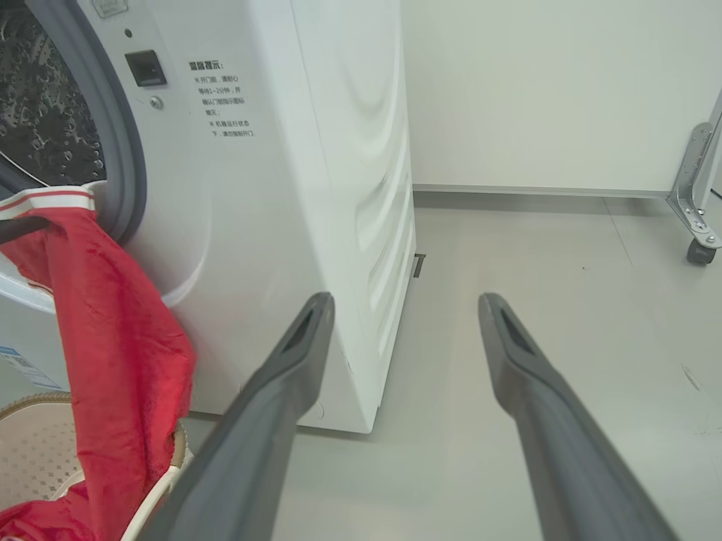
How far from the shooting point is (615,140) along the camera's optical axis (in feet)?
2.389

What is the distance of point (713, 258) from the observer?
67.3 cm

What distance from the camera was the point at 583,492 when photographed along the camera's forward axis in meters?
0.053

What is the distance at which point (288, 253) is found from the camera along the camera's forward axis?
11.98 inches

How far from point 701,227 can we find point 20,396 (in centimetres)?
129.1

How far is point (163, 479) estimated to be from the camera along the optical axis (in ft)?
1.131

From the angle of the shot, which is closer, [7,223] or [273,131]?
[273,131]

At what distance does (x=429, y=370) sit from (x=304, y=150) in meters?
0.417

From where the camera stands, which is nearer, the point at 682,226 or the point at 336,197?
the point at 336,197

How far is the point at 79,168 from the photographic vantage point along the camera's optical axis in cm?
54.8

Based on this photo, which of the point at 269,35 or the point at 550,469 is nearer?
the point at 550,469

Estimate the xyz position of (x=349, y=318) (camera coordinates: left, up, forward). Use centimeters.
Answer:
(1.4, -5.0, 37.9)

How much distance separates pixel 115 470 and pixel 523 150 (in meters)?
0.860

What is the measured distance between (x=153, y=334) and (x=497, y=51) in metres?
0.740

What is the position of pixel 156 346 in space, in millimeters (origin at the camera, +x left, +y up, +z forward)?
(203, -76, 371)

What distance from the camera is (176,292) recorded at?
0.379m

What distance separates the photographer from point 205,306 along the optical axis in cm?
37.1

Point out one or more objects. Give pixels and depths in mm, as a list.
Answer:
- white partition (550,90): 715 mm
- washing machine (332,151): 322 mm
